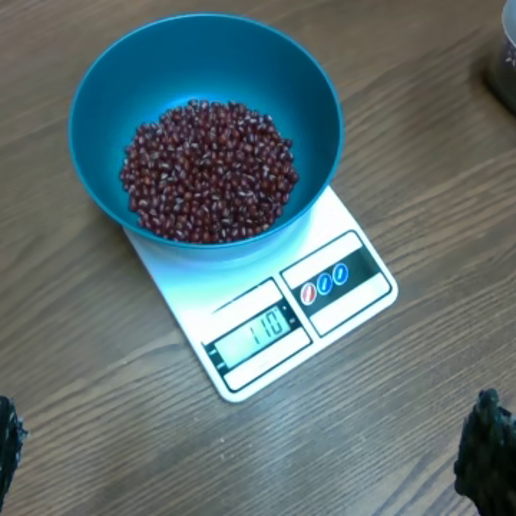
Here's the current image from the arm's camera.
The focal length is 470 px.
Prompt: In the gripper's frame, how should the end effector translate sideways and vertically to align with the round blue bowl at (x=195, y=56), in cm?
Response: Left 3.7 cm and up 5.6 cm.

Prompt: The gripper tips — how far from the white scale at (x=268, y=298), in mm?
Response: About 240 mm.

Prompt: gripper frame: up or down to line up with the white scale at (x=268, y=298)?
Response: Down.

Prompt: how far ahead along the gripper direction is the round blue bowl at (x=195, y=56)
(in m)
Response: About 0.293 m.

